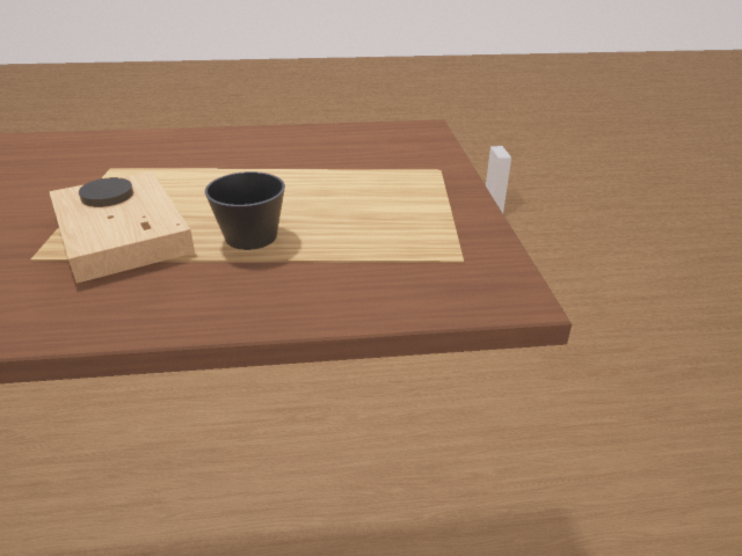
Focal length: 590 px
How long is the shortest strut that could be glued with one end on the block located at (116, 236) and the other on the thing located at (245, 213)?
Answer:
2.7 cm
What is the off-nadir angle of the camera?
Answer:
56 degrees
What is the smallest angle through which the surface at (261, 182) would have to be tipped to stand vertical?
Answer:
13 degrees
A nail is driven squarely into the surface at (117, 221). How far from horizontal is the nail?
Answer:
88 degrees
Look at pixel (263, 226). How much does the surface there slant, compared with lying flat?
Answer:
77 degrees
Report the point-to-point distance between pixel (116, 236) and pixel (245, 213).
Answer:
12.8 cm
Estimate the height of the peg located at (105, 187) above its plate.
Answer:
0.9 cm
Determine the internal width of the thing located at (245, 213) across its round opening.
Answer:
7.5 cm
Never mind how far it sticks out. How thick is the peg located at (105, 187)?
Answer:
5.5 cm
